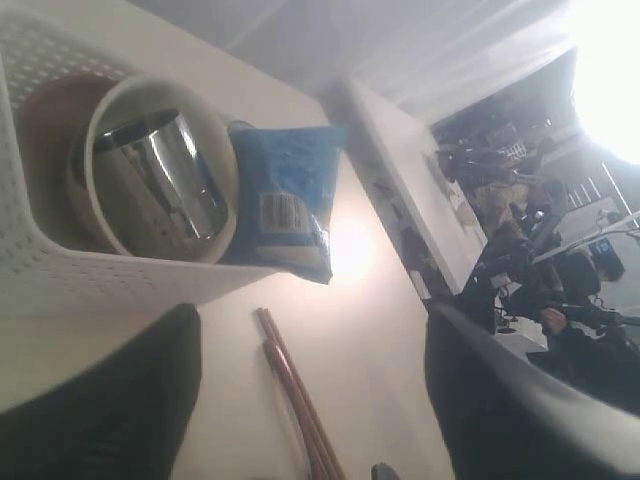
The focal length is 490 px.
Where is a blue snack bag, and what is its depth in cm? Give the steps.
Location: (287, 167)
Edges: (282, 268), (288, 129)
Span in the image = √((288 − 282)² + (268 − 129)²) = 139 px
Actual span ≈ 9.8 cm
Distance = focal length × actual span / span in the image = 490 × 9.8 / 139 = 34.5 cm
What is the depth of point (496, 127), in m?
2.871
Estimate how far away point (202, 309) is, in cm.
40.2
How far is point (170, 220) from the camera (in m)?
0.297
